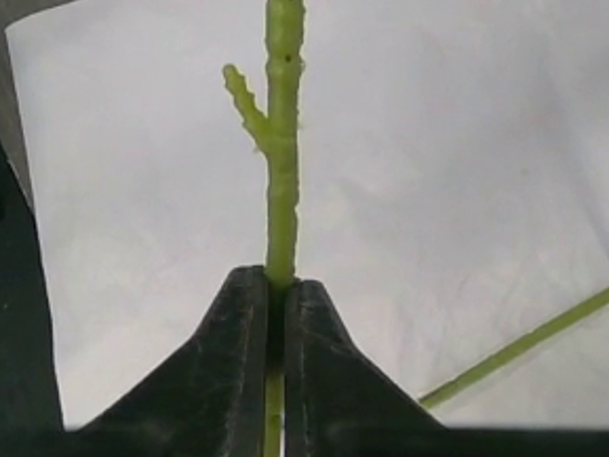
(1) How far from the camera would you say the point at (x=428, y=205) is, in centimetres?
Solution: About 35 cm.
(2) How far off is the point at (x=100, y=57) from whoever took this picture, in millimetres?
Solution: About 425 mm.
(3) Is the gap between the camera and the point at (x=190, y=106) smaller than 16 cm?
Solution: Nope.
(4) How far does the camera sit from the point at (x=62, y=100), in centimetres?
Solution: About 43 cm.
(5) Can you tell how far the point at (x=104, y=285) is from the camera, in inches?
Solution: About 16 in.
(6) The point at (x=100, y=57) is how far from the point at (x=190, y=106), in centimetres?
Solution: About 6 cm.
